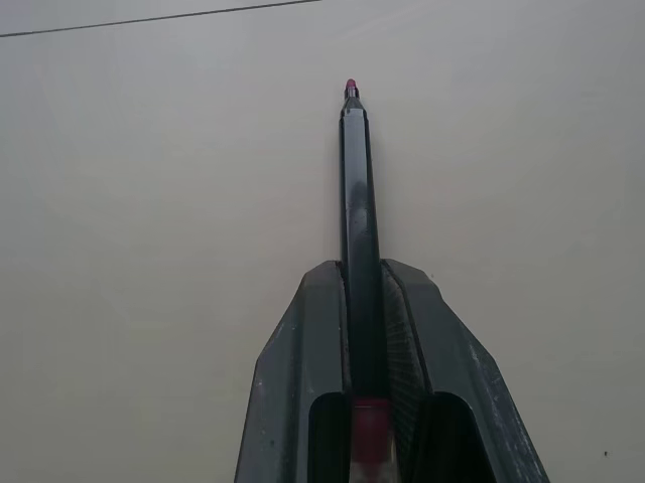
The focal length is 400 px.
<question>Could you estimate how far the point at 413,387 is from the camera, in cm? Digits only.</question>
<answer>6.4</answer>
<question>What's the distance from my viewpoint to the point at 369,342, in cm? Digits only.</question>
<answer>8.3</answer>
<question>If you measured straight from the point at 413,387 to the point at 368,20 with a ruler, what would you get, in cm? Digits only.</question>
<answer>12.9</answer>
